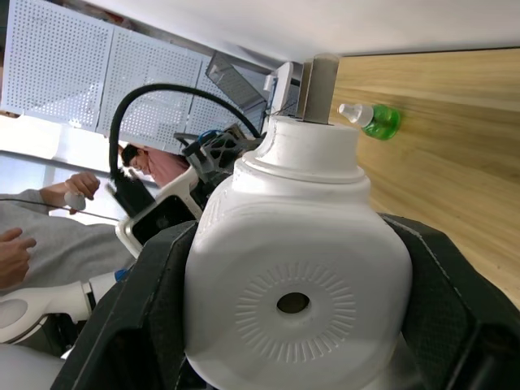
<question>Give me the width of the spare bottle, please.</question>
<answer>The spare bottle: about 0.037 meters.</answer>
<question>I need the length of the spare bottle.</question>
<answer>Around 0.084 meters, longest side.</answer>
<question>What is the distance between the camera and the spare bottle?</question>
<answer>The spare bottle sits about 0.424 meters away.</answer>
